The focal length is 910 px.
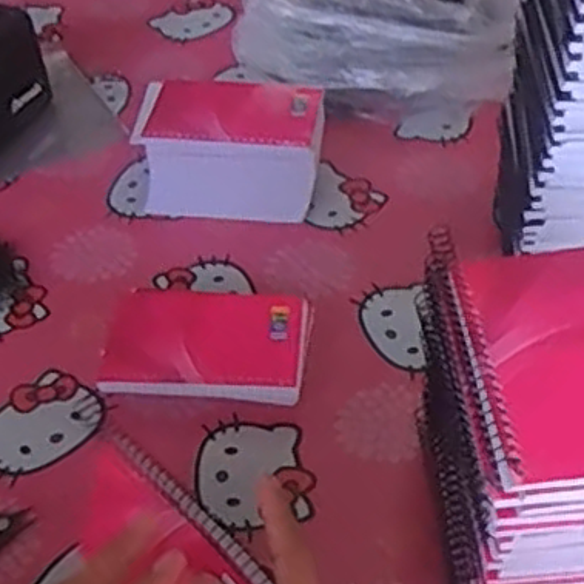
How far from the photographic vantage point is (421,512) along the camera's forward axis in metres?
0.551

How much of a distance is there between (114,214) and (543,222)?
1.151ft

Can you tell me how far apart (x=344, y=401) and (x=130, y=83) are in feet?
1.415

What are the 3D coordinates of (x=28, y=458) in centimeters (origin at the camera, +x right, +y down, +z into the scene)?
(-17.4, 11.0, 59.0)

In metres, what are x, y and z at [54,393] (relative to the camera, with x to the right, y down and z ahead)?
(-0.165, 0.071, 0.625)

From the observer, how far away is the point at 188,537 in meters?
0.430

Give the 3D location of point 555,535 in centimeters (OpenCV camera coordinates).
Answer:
(11.8, 10.9, 39.9)

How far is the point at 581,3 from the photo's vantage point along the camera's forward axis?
0.483 metres

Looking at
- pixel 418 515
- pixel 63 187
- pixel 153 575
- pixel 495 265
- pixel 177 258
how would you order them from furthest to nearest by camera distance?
pixel 63 187
pixel 177 258
pixel 418 515
pixel 495 265
pixel 153 575

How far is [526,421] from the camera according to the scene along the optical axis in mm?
390

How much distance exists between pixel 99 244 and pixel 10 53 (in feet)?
0.662

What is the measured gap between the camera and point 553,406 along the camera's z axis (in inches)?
15.48

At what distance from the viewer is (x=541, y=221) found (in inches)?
23.68

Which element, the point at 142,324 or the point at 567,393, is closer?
the point at 567,393

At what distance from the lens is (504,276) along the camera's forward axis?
444mm

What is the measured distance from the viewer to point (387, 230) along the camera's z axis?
0.727 metres

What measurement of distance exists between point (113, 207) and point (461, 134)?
316mm

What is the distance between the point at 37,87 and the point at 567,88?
51.1cm

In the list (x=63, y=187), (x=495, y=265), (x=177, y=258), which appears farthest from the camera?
(x=63, y=187)

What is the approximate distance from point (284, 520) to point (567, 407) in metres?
0.140

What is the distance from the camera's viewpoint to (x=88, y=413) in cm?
60.8

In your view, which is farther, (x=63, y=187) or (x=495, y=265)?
(x=63, y=187)
